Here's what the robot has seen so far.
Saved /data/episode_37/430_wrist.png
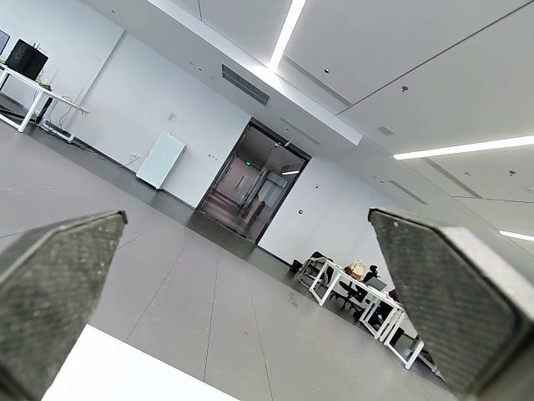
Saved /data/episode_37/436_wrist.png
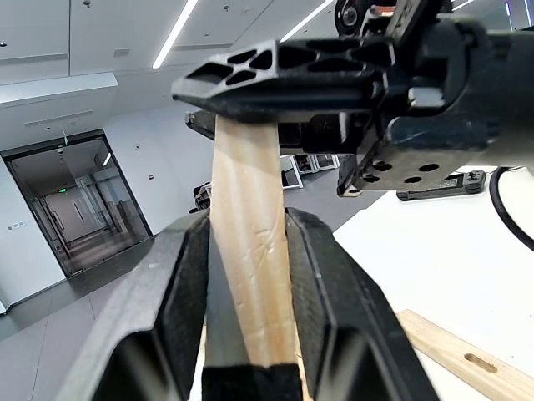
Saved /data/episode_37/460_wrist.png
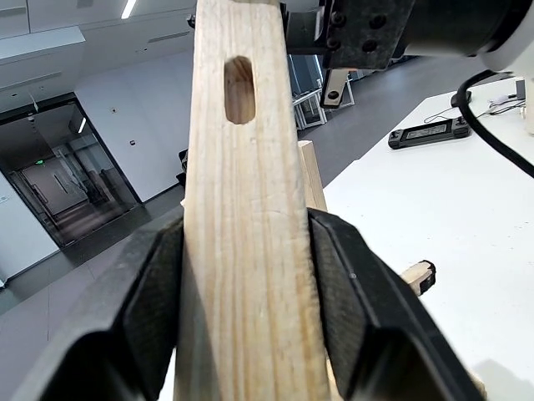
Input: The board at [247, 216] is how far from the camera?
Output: Roughly 78 millimeters
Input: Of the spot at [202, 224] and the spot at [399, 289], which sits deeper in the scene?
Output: The spot at [202, 224]
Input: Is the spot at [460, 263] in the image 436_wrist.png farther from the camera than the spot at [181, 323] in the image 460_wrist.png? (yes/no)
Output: Yes
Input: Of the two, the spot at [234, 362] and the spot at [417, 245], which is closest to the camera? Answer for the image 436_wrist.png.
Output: The spot at [234, 362]
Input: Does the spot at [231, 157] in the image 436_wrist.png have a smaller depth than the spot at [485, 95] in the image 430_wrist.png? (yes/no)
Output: Yes
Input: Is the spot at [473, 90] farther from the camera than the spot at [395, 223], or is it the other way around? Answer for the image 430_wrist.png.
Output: The spot at [473, 90]
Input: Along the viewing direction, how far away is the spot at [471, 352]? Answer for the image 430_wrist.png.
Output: Roughly 53 millimeters
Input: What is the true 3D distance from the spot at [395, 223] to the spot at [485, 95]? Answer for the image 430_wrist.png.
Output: Roughly 2995 millimeters
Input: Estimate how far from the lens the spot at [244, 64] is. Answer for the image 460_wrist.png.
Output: Roughly 95 millimeters
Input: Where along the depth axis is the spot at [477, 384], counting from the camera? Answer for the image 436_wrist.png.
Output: Roughly 229 millimeters
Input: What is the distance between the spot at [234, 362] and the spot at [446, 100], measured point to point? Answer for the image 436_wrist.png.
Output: Roughly 110 millimeters
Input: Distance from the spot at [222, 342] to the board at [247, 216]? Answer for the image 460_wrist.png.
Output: Roughly 35 millimeters
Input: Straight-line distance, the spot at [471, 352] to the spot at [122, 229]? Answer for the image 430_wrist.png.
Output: Roughly 106 millimeters
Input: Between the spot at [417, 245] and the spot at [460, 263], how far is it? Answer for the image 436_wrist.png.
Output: Roughly 88 millimeters
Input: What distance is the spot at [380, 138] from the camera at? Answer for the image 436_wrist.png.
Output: Roughly 91 millimeters
